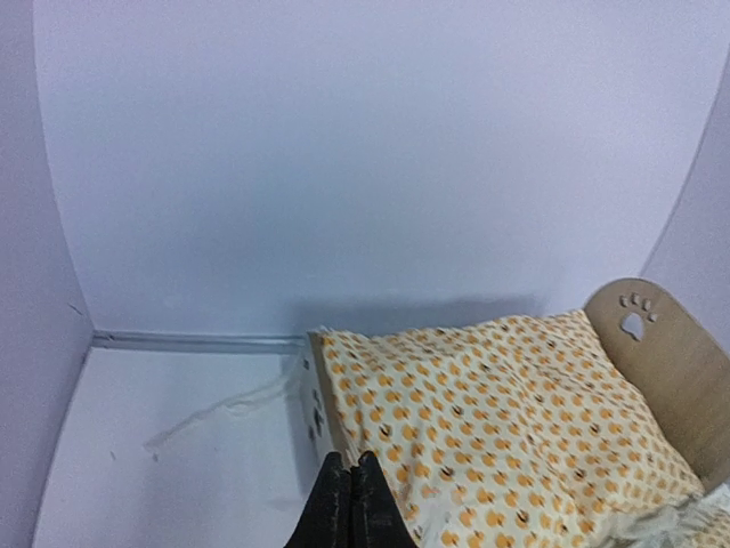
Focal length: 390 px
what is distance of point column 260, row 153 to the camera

48.4 centimeters

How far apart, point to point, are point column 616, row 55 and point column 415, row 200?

42.3 centimeters

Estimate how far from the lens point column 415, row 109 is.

48.5 centimeters

